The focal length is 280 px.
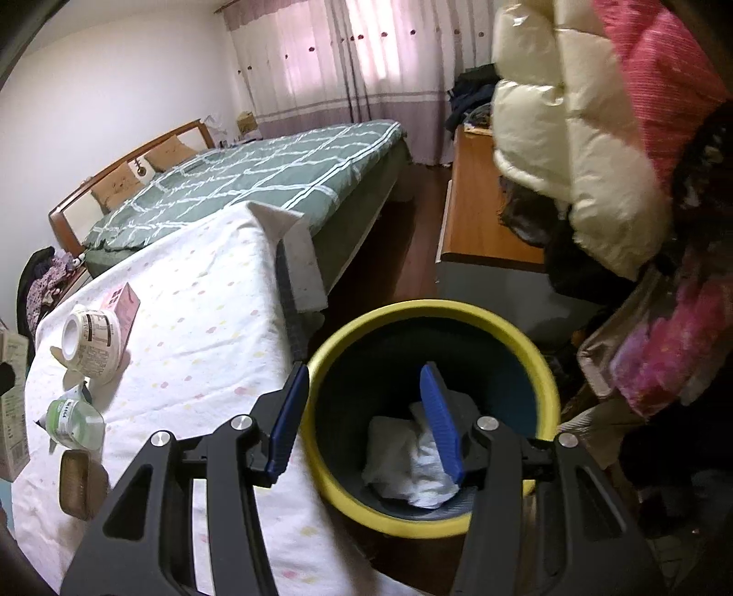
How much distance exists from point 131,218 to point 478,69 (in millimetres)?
3048

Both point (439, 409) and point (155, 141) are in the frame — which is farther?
point (155, 141)

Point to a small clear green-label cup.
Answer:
(73,422)

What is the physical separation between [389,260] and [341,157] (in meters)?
0.67

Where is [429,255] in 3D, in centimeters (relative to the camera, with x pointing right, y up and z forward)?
(39.0, 26.2, 163.0)

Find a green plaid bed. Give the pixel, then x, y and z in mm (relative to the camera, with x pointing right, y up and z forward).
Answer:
(257,184), at (-486, 528, 1150)

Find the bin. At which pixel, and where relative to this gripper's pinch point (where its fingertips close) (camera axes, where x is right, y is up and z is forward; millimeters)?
[351, 405], offset (-15, -90, 191)

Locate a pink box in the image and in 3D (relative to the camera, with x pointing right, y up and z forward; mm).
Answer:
[124,305], at (-315, -8, 271)

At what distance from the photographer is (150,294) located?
32.2cm

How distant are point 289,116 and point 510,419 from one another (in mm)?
3421

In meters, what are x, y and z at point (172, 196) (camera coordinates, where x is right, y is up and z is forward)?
(-1.294, 0.697, 1.494)

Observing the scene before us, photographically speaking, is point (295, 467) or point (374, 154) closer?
point (295, 467)

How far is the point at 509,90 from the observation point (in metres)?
0.22

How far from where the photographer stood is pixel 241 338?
9.48 inches

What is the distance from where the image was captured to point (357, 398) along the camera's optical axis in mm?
326

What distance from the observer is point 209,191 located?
1295mm

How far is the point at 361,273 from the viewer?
158.6 cm

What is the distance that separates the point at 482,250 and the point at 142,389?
2.060ft

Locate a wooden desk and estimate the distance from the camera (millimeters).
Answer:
[481, 220], 652 millimeters

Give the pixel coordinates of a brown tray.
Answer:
(73,482)

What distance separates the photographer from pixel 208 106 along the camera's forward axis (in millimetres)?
2313

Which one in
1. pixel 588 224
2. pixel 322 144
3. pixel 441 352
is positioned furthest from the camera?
pixel 322 144

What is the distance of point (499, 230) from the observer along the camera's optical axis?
0.61m
